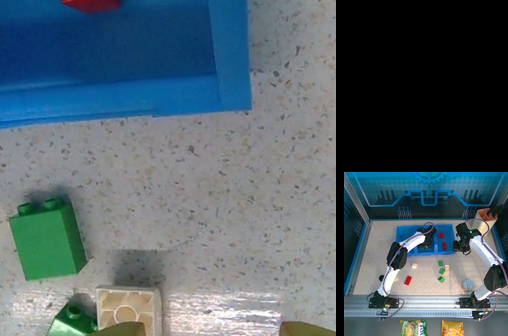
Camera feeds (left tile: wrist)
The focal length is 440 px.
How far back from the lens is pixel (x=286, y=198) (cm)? Close to 23.4 cm.
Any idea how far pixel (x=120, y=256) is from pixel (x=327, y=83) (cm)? It comes to 14.8 cm.
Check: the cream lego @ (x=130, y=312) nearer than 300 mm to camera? Yes
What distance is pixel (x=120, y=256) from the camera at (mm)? Close to 258 mm.
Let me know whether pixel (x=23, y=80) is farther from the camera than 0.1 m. Yes
